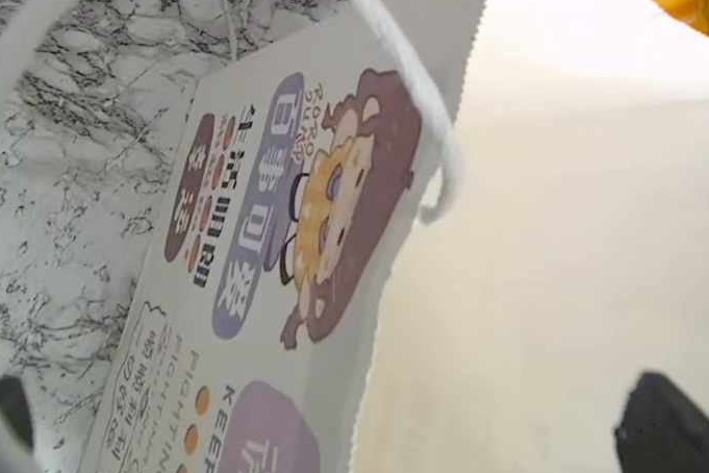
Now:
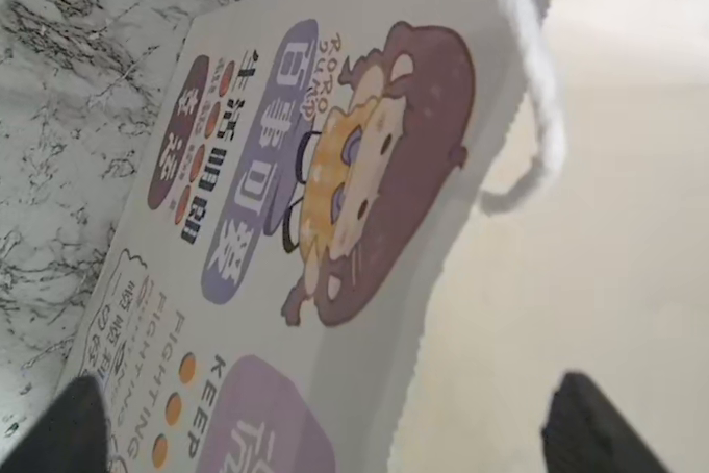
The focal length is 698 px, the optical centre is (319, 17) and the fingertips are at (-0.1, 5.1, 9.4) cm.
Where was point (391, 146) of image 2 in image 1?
[363, 178]
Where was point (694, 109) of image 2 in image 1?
[643, 128]
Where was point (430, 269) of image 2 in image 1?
[381, 276]
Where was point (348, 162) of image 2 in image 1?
[331, 197]
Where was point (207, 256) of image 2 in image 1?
[216, 297]
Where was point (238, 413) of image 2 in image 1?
[247, 434]
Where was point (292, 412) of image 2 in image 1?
[290, 424]
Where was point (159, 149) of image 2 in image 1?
[173, 204]
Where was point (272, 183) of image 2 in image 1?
[269, 224]
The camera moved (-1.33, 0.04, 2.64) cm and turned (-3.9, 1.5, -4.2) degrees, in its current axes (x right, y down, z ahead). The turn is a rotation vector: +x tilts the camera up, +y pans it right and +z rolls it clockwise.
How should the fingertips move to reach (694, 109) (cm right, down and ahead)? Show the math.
In image 1: (643, 128)
Lens distortion: small
With the camera's turn undone = (643, 128) rotated by (3.9, -1.5, 4.2) degrees = (611, 101)
Parallax in x = 611 - 694 = -83 px
Pixels from centre = 611 - 319 = 292 px
Depth = (focal length * move right - pixels from centre * move ahead) / parallax = (698 * (-1.33) - 292 * 2.64) / (-83) = (-928.34 - 770.88) / (-83) = -1699.22 / (-83) = 20.5 cm
Right of the camera: about 11.0 cm
Down from the camera: about 2.5 cm
From the fingertips = (right, down, depth) - fingertips = (11.0, 2.5, 20.5) - (-0.1, 5.1, 9.4) = (11.1, -2.6, 11.1) cm
Between the fingers? no
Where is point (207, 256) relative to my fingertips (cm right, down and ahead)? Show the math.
In image 1: (216, 297)
Lens distortion: small
With the camera's turn undone = (216, 297) rotated by (3.9, -1.5, 4.2) degrees = (182, 236)
Parallax in x = 182 - 207 = -25 px
Pixels from centre = 182 - 319 = -137 px
Depth = (focal length * move right - pixels from centre * move ahead) / parallax = (698 * (-1.33) - (-137) * 2.64) / (-25) = (-928.34 - (-361.68)) / (-25) = -566.66 / (-25) = 22.7 cm
Right of the camera: about -3.6 cm
Down from the camera: about 7.2 cm
From the fingertips = (right, down, depth) - fingertips = (-3.6, 7.2, 22.7) - (-0.1, 5.1, 9.4) = (-3.5, 2.1, 13.3) cm
Between the fingers? no
